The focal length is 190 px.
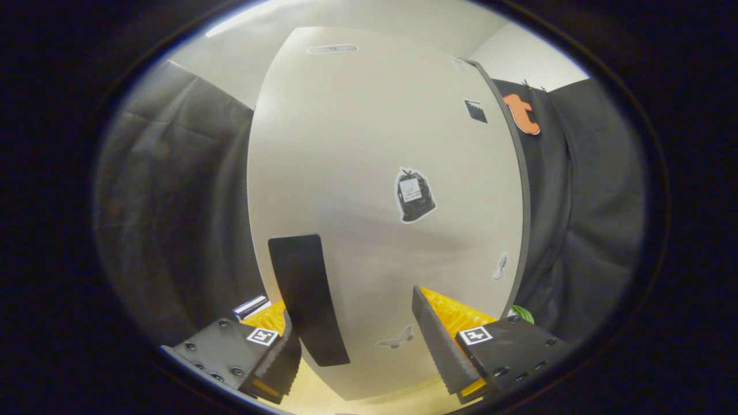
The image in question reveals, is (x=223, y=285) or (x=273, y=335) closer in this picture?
(x=273, y=335)

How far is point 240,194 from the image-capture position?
67.1 centimetres

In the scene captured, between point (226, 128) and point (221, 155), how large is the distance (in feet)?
0.516

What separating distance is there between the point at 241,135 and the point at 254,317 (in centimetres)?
93.5

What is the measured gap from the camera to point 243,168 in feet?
2.233

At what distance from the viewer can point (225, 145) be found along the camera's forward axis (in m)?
0.572

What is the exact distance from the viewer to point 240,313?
34.3cm

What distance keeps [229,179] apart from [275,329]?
31.87 inches

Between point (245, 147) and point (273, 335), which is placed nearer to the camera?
point (273, 335)

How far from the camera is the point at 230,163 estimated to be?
2.004ft

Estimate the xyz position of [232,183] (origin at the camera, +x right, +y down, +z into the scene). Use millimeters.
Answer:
(-603, -153, 628)

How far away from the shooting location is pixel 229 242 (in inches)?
23.47

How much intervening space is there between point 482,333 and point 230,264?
834mm

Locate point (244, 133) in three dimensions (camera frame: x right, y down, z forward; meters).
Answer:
(-0.621, -0.447, 0.663)

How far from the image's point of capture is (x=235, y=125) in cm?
60.2

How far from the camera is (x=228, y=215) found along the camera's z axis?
23.88 inches

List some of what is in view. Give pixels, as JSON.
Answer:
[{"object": "long black handle strip", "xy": [308, 300]}, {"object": "pale floor", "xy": [323, 397]}, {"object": "shoe cabinet door", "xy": [369, 173]}]

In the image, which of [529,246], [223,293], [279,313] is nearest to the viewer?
[279,313]
